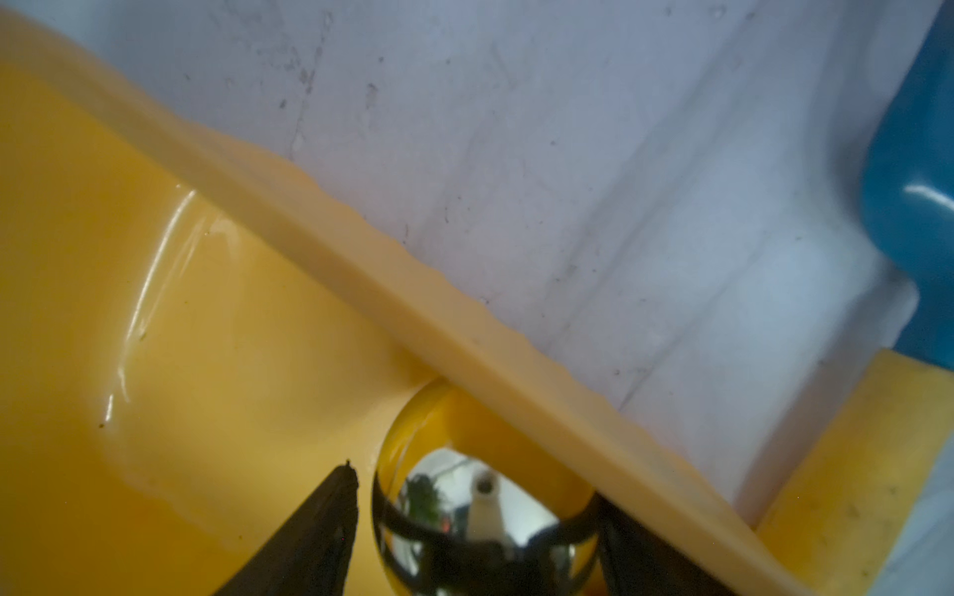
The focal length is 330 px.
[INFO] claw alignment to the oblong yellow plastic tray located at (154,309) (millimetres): left 117 / up 28
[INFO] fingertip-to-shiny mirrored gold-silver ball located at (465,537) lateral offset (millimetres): left 2
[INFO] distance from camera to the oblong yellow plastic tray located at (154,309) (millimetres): 123
